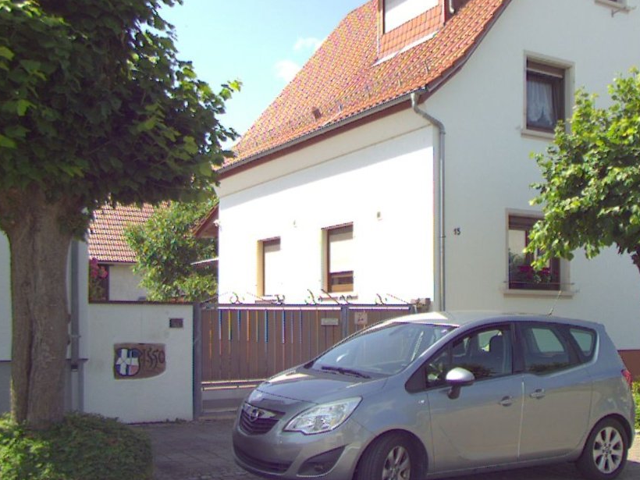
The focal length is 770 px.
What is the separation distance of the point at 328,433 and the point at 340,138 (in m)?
10.1

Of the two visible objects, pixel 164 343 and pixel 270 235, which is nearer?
pixel 164 343

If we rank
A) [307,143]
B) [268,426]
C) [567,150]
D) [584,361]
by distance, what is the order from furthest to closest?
1. [307,143]
2. [567,150]
3. [584,361]
4. [268,426]

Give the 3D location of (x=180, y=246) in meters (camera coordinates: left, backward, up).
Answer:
(5.41, -29.62, -0.23)

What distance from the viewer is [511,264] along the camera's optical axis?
48.4 feet

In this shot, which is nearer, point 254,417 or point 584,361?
point 254,417

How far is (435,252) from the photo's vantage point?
13.1 meters

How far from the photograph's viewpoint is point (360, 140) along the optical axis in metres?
15.1

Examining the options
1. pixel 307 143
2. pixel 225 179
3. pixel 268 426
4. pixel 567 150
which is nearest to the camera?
pixel 268 426

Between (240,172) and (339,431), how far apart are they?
1382 centimetres

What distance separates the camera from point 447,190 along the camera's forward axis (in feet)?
44.5

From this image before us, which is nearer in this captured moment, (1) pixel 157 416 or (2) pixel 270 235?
(1) pixel 157 416

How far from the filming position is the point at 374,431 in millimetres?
6128

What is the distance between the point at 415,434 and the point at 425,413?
251mm

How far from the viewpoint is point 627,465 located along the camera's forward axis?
26.3ft

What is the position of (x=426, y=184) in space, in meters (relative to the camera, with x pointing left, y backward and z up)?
(-1.82, -13.40, 0.90)

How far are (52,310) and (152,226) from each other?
23268 millimetres

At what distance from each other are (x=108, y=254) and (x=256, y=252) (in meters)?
21.6

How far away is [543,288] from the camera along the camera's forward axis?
14626 mm

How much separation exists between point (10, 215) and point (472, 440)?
4.35 meters

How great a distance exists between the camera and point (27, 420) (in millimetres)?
6209

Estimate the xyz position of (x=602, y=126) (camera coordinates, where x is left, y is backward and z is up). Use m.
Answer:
(-3.78, -10.66, 1.45)

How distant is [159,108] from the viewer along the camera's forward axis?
7.06 metres
